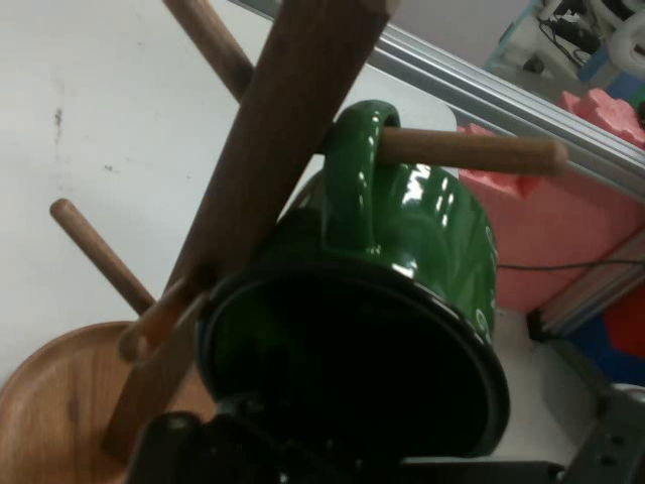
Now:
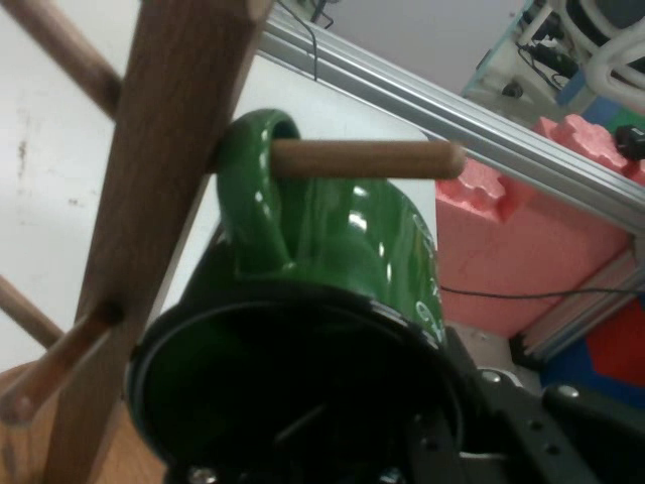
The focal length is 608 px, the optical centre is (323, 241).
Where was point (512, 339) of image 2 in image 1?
[530, 315]
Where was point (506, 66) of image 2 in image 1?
[527, 40]
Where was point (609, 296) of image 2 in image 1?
[631, 271]
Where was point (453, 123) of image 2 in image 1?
[475, 96]
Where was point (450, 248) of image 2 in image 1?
hidden
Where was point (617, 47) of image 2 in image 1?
[641, 21]
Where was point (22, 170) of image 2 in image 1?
[59, 137]
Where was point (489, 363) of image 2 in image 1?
[506, 341]
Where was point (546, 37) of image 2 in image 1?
[568, 12]
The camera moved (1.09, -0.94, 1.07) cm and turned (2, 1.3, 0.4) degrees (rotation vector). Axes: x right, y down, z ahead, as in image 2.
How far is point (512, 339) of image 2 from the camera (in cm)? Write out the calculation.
Same point in image 1: (530, 315)
Lens distortion: small
Without the rotation = (530, 315) rotated by (-2, -1.3, -0.4) degrees = (516, 335)
Parallax in x = 516 - 512 = 4 px, too small to triangulate
Estimated depth: about 142.9 cm
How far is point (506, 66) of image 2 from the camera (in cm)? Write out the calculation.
Same point in image 1: (527, 40)
Lens distortion: small
Without the rotation = (527, 40) rotated by (-2, -1.3, -0.4) degrees = (508, 63)
Parallax in y = 63 - 66 = -3 px, too small to triangulate
Estimated depth: about 249.4 cm
